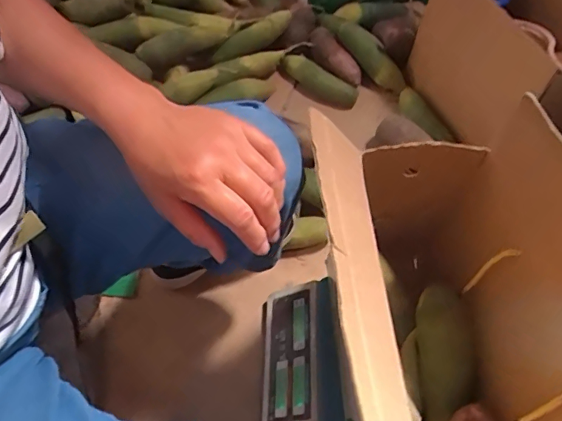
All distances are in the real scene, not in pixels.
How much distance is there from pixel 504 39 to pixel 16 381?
804 millimetres

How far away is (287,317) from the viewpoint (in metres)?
0.731

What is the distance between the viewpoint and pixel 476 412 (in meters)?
0.496

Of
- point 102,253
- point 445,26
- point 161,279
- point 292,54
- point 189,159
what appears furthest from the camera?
point 292,54

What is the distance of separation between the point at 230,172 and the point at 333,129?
0.156m

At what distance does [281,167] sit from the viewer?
0.354 metres

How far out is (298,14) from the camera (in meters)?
1.075

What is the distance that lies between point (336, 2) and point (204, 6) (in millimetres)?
323

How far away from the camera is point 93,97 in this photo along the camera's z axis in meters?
0.352

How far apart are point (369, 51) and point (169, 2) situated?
465 millimetres

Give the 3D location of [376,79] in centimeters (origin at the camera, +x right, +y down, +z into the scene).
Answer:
(21.0, -28.8, 104.5)

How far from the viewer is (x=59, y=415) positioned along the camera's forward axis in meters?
0.334

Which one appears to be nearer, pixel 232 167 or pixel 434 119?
pixel 232 167

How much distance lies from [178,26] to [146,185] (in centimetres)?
76.5

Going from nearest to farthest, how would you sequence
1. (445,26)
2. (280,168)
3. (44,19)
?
(280,168)
(44,19)
(445,26)

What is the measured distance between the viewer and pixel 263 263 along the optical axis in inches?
25.33

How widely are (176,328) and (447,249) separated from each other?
1.463 feet

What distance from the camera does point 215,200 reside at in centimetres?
31.5

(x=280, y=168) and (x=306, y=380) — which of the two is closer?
(x=280, y=168)

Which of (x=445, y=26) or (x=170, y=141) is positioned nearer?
(x=170, y=141)

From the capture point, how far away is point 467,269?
605mm

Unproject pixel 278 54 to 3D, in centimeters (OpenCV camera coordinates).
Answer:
(-0.5, -33.7, 103.3)

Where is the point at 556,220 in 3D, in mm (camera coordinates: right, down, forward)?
(250, 9, 432)
